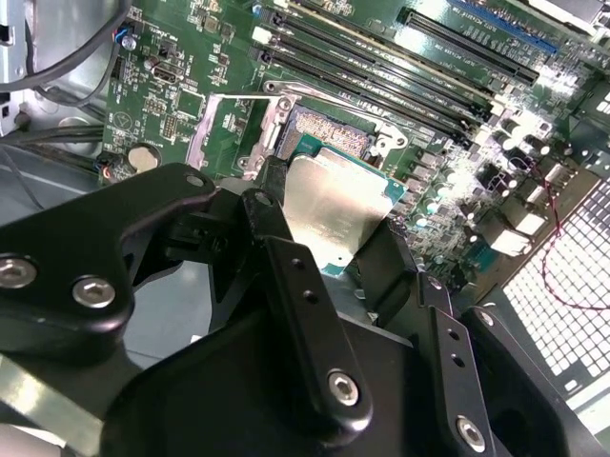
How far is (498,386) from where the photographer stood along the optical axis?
96 mm

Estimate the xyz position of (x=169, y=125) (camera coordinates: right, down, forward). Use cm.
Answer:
(-9.0, -6.8, 25.2)

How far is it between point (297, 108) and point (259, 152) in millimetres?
39

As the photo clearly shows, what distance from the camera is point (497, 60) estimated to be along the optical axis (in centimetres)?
22.3

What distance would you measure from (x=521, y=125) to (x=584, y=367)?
0.499 ft

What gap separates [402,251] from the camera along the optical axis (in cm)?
13.2

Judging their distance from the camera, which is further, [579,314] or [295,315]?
[579,314]

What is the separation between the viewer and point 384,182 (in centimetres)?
14.2

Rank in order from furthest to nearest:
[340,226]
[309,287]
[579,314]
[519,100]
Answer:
[519,100]
[579,314]
[340,226]
[309,287]

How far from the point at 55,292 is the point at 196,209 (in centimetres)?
4.7

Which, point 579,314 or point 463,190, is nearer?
point 579,314

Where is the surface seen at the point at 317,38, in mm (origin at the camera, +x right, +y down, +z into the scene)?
(8, -110, 219)

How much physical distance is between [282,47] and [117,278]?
19.3 centimetres

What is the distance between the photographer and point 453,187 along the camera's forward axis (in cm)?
27.6

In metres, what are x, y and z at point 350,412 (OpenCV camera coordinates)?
(0.007, 0.030, 0.060)

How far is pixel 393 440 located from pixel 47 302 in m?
0.063

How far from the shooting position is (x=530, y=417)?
8.7 centimetres

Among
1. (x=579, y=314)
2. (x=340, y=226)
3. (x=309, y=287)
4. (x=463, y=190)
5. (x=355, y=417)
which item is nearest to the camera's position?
(x=355, y=417)

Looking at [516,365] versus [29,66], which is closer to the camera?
[516,365]

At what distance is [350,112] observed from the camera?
245 millimetres

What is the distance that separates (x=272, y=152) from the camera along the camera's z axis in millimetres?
259

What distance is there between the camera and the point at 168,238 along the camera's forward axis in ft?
0.334

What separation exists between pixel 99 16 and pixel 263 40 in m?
0.108
